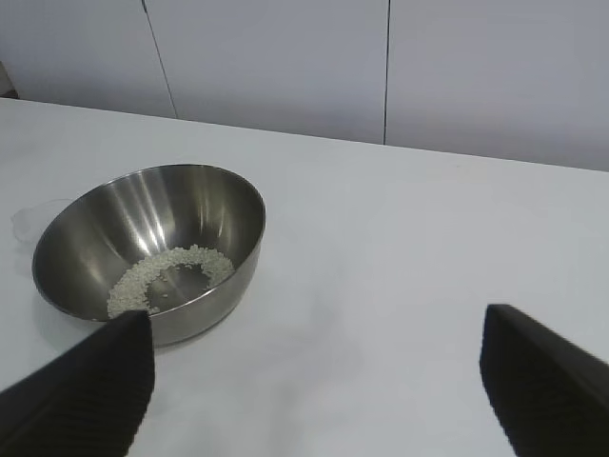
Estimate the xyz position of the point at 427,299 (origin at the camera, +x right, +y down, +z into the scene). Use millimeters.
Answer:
(120, 82, 493)

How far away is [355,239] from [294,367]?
7.33 inches

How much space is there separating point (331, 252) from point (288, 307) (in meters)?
0.09

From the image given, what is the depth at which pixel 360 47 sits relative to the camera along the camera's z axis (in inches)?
27.25

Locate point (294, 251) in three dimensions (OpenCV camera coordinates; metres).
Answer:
(-0.016, 0.039, 0.558)

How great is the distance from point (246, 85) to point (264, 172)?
183mm

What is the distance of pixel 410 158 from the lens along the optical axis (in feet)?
2.34

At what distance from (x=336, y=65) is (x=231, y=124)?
227 millimetres

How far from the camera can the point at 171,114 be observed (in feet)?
2.89

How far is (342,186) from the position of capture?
0.66 metres

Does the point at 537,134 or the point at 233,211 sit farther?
the point at 537,134

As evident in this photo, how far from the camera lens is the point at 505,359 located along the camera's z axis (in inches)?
4.27

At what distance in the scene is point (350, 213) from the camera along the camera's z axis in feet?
2.00

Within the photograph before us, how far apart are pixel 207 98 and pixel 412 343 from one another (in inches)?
22.24

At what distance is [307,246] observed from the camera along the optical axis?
0.56 meters

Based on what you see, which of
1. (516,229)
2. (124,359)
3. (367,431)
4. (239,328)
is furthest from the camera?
(516,229)

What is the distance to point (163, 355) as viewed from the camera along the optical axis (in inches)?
17.73

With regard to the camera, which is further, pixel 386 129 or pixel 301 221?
pixel 386 129

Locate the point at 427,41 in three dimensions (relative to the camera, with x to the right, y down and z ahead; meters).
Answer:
(0.160, -0.237, 0.660)

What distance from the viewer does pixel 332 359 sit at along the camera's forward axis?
0.44 meters

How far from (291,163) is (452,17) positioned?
28.6 cm

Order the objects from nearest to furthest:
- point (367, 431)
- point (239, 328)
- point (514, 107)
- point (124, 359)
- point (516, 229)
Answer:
point (124, 359)
point (367, 431)
point (239, 328)
point (516, 229)
point (514, 107)

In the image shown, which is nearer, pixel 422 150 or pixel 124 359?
pixel 124 359
